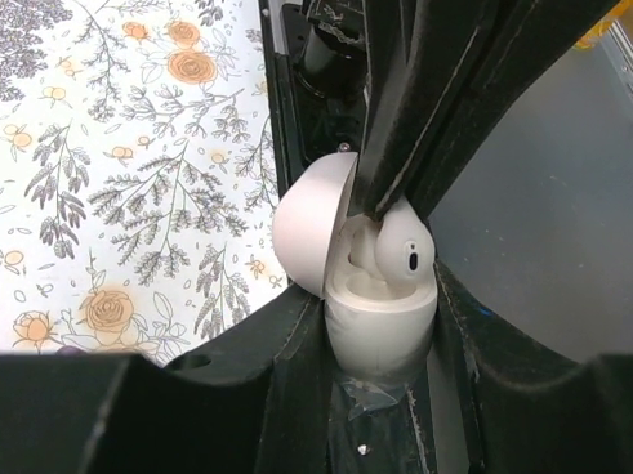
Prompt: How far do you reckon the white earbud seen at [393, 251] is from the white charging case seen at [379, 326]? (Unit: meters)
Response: They're about 0.015 m apart.

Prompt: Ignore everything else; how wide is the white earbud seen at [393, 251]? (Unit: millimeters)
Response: I'd estimate 15 mm.

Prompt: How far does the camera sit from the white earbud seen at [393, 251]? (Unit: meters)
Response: Roughly 0.103 m from the viewpoint.

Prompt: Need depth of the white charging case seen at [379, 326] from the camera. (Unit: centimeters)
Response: That's 9.9 cm.

